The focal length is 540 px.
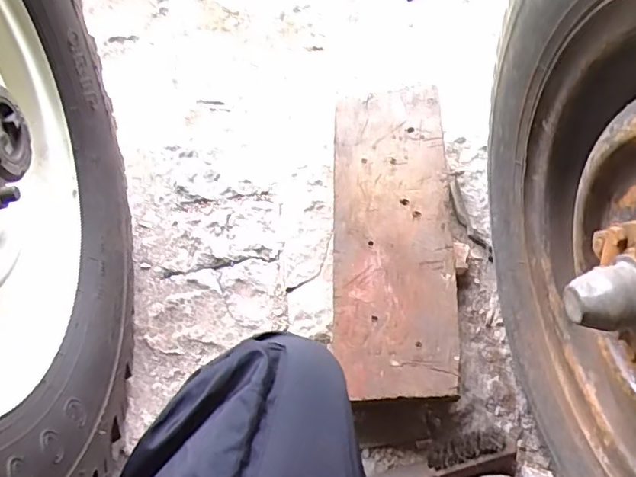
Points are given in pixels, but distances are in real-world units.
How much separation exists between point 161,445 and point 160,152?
55.9 cm

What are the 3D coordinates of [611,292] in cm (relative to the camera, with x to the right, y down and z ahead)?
(21.6, 4.0, 39.8)

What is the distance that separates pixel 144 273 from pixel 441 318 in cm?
43.0

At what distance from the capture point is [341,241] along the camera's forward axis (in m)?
0.728

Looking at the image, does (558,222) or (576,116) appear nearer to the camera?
(576,116)

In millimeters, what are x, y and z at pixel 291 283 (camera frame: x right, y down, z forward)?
(-38, 66, 789)

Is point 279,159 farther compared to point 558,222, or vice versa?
point 279,159

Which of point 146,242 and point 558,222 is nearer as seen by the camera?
point 558,222

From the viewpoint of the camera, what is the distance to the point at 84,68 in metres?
0.641

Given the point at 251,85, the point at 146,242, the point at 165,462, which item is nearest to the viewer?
the point at 165,462

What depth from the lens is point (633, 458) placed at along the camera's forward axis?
520mm

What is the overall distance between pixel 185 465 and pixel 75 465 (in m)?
0.173

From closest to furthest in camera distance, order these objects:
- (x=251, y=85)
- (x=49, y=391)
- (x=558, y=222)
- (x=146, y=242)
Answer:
(x=49, y=391)
(x=558, y=222)
(x=146, y=242)
(x=251, y=85)

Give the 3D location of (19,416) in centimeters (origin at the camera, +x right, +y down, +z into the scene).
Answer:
(-24.6, 14.7, 44.7)

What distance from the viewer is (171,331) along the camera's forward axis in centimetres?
76.6

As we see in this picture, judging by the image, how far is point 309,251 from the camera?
0.808 meters

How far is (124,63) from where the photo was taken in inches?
36.11

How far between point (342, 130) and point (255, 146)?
0.505 ft

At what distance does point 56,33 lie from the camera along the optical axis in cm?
58.2

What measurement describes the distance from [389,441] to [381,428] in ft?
0.065

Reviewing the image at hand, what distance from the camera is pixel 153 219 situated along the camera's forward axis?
32.68 inches

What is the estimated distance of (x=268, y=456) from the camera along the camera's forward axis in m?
0.400

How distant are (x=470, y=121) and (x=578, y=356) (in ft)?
1.435
